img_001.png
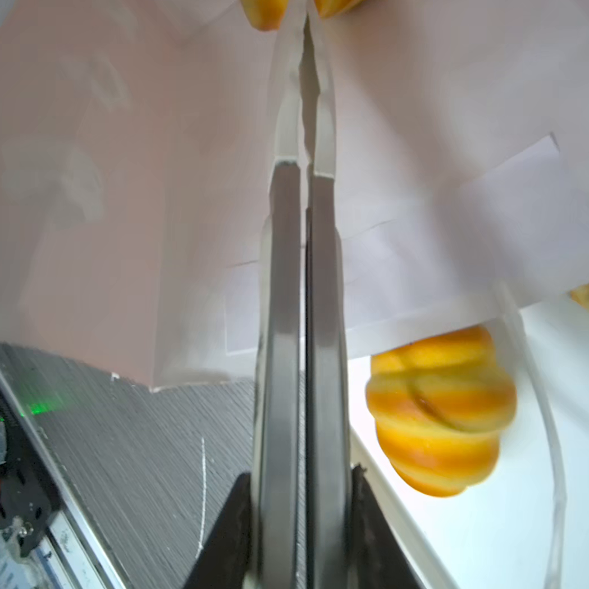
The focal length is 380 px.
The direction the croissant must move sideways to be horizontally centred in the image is left.
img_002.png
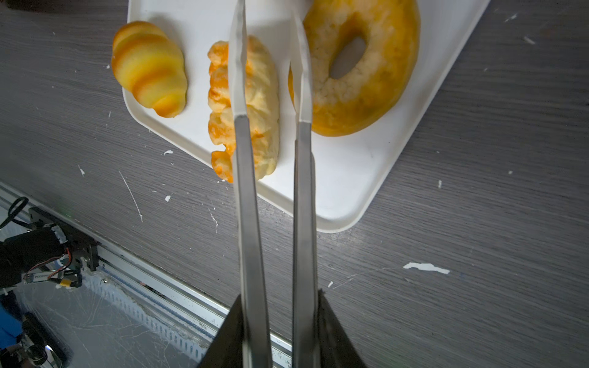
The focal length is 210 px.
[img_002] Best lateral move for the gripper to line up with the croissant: left.
